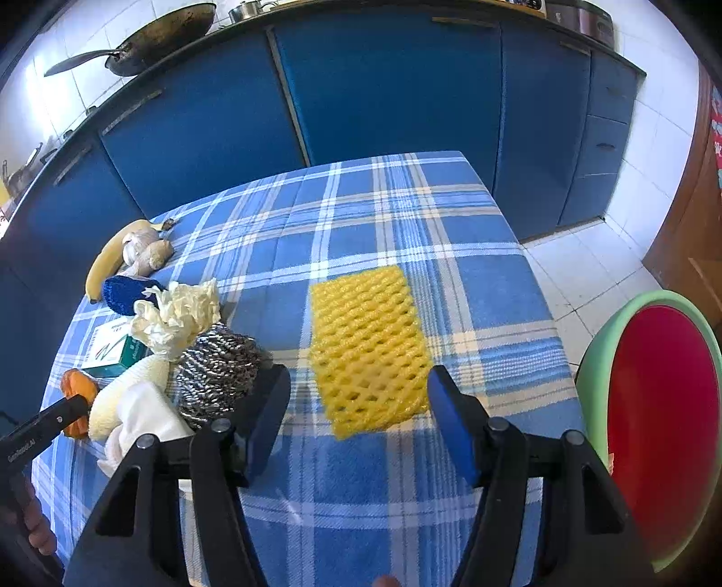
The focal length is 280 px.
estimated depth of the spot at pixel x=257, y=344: 16.3 cm
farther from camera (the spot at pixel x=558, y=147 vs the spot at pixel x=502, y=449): the spot at pixel x=558, y=147
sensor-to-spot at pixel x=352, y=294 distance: 16.8 cm
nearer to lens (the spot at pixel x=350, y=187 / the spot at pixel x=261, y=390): the spot at pixel x=261, y=390
